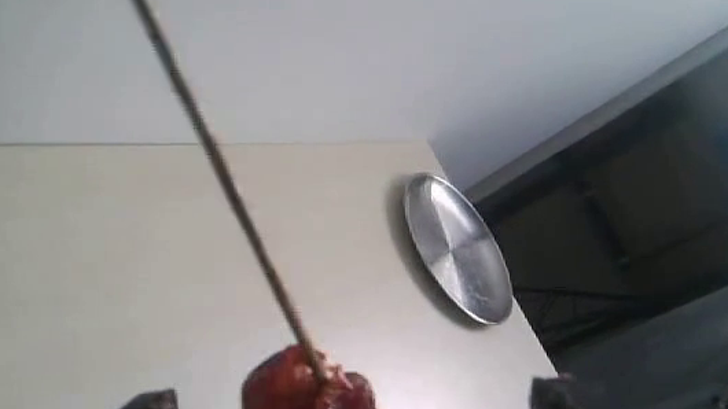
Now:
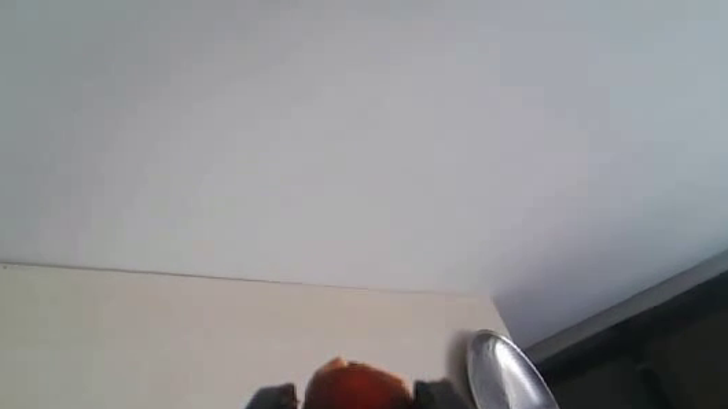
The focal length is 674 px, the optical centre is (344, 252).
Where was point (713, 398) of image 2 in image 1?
[651, 217]
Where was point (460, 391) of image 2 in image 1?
[399, 231]
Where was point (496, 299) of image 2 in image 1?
[432, 143]
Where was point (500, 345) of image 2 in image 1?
[436, 185]
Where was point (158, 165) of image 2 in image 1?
[59, 32]
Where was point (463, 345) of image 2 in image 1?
[401, 188]
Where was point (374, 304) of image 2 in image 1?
[309, 156]
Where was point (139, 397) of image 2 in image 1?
[83, 262]
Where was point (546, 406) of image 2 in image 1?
[481, 238]
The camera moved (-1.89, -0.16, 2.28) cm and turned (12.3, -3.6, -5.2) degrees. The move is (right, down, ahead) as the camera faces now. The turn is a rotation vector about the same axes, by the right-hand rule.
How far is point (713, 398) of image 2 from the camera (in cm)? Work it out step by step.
Match in image 1: (651, 217)
Lens distortion: small
Corrected for the turn = (651, 217) rotated by (-12.3, 3.6, 5.2) degrees = (705, 395)
Parallax in x = 705 − 713 = -8 px, too small to triangulate
Estimated depth ≈ 315.3 cm
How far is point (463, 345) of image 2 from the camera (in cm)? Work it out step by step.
Match in image 1: (401, 188)
Lens distortion: small
Corrected for the turn = (401, 188) rotated by (-12.3, 3.6, 5.2) degrees = (443, 341)
Parallax in x = 443 − 463 = -20 px
Pixels from centre = 443 − 344 = 99 px
Depth = (focal length × move right − pixels from centre × move ahead) ÷ parallax = (674 × (-1.89) − 99 × 2.28) ÷ (-20) = (-1273.86 − 225.72) ÷ (-20) = -1499.58 ÷ (-20) = 75.0 cm
